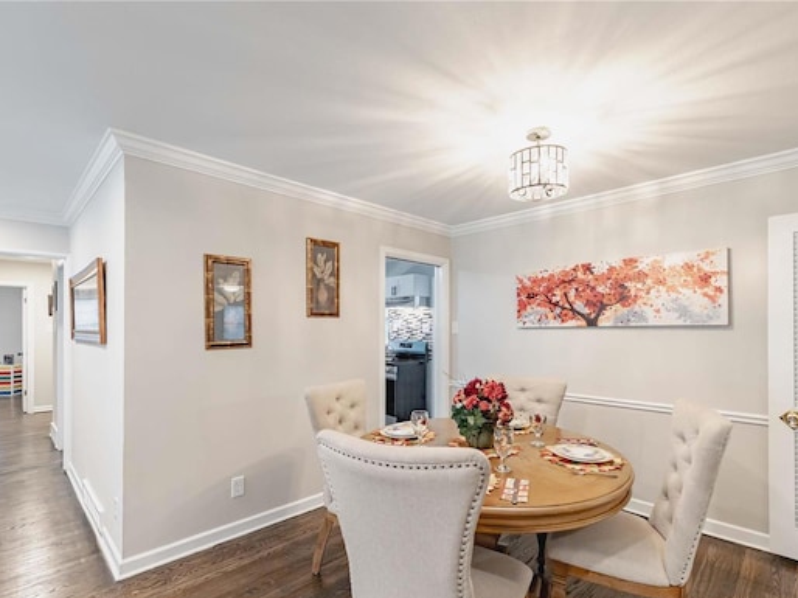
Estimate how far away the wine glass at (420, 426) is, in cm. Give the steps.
Opposite edges: (419, 409), (419, 440)
Real size ≈ 17.2 cm
Size in the image = 440 − 409 = 31 px
Focal length ≈ 430 px
Depth = focal length × real size / size in the image = 430 × 17.2 / 31 = 238.6 cm
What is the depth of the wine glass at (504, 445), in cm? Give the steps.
Opposite edges: (503, 424), (503, 473)
Real size ≈ 24.5 cm
Size in the image = 473 − 424 = 49 px
Depth = focal length × real size / size in the image = 430 × 24.5 / 49 = 215.0 cm
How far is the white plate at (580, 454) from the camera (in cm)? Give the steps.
Opposite edges: (547, 448), (614, 455)
Real size ≈ 32.1 cm
Size in the image = √((614 − 547)² + (455 − 448)²) = 67 px
Depth = focal length × real size / size in the image = 430 × 32.1 / 67 = 206.0 cm
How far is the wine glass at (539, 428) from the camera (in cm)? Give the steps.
Opposite edges: (538, 413), (538, 447)
Real size ≈ 18.8 cm
Size in the image = 447 − 413 = 34 px
Depth = focal length × real size / size in the image = 430 × 18.8 / 34 = 237.8 cm
